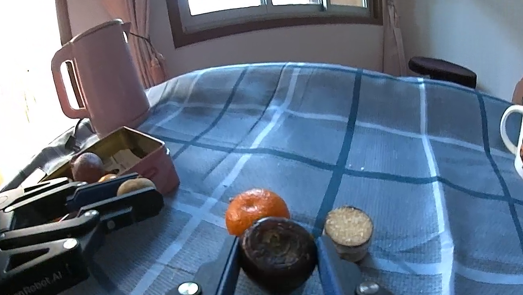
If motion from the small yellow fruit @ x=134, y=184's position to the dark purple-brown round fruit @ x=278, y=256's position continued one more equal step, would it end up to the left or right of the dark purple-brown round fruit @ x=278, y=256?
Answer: Right.
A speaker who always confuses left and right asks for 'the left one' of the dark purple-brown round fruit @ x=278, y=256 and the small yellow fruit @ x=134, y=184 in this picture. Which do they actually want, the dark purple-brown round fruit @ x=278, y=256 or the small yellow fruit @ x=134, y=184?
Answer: The dark purple-brown round fruit.
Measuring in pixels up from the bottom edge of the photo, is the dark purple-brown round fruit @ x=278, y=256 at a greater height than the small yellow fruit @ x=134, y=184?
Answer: No.
